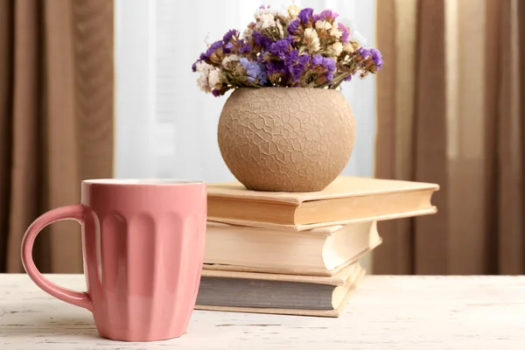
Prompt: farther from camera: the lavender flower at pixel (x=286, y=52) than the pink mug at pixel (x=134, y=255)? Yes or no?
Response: yes

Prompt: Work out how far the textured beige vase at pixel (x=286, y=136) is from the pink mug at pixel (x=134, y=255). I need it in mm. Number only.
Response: 203

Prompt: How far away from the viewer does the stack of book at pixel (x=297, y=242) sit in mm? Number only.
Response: 778

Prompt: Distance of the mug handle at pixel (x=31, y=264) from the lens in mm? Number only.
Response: 679

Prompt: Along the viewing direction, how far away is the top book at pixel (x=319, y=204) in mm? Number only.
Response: 783

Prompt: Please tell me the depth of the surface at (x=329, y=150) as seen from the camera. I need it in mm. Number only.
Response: 830

